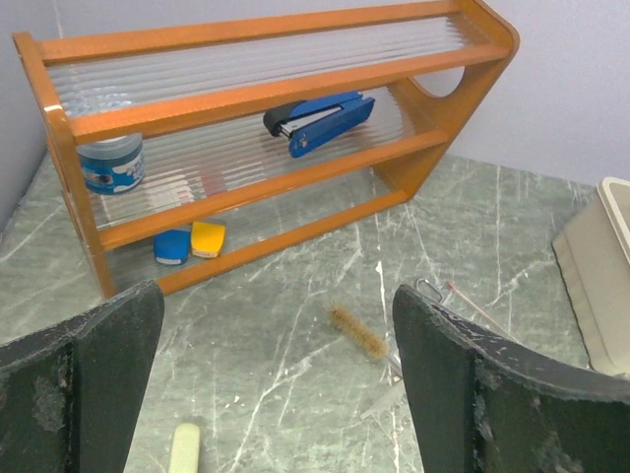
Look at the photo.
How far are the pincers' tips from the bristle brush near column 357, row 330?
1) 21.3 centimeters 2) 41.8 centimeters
2
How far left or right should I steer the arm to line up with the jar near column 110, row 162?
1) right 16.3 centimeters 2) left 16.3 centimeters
2
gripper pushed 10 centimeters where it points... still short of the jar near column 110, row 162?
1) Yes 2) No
1
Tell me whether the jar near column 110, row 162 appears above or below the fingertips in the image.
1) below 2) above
2
